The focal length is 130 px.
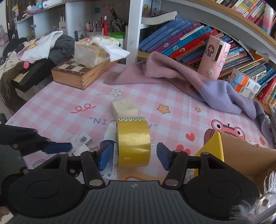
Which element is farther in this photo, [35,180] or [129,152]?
[129,152]

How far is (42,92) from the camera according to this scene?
13.52 inches

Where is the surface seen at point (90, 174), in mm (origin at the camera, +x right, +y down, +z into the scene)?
(-24, 33, 63)

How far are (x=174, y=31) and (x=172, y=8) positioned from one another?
218 millimetres

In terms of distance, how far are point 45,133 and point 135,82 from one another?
29.5 centimetres

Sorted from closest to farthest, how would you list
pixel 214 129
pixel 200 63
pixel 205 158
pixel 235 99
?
pixel 205 158 → pixel 214 129 → pixel 235 99 → pixel 200 63

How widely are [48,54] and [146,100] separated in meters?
0.473

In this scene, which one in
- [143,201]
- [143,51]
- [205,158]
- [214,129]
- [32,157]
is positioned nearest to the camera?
[143,201]

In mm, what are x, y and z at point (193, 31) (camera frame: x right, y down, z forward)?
(227, -316, 374)

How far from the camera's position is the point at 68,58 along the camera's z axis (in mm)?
493

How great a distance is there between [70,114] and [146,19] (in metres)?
0.411

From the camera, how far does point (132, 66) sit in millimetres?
389

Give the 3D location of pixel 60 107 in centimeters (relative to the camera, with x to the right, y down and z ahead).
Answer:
(-19.5, -2.0, 30.5)

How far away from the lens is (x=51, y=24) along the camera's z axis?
2.239ft

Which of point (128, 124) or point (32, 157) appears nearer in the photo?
point (128, 124)

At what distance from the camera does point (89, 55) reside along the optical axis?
0.328 metres

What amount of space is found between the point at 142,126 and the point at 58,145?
4.99 inches

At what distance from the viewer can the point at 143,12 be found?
431mm

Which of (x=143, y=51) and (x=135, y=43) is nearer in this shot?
(x=135, y=43)

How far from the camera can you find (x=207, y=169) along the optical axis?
0.206 feet

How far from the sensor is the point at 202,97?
35.4 centimetres

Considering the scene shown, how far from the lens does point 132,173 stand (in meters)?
0.214
